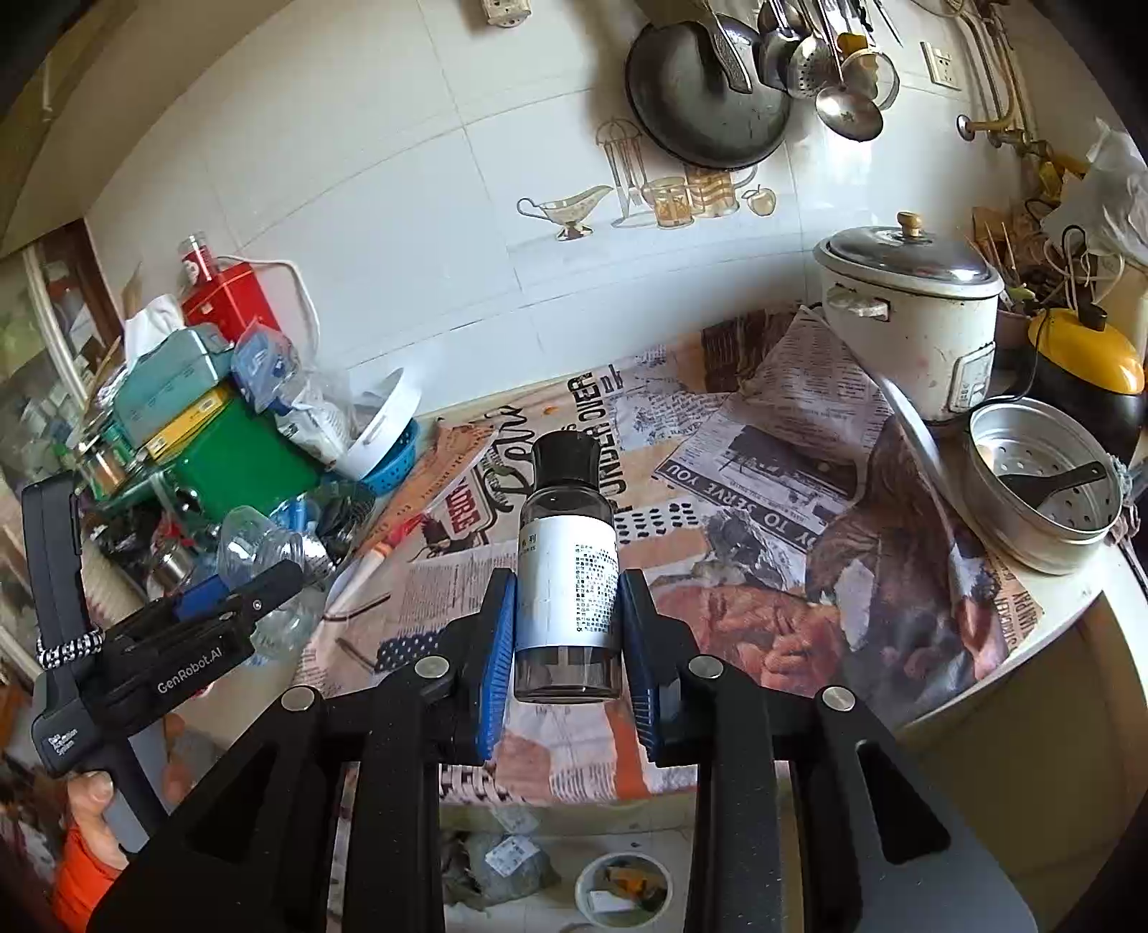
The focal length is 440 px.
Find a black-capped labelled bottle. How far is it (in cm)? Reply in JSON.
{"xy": [567, 629], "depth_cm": 9.8}
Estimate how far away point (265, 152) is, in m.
0.416
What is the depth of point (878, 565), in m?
0.306
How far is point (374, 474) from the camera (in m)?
0.571
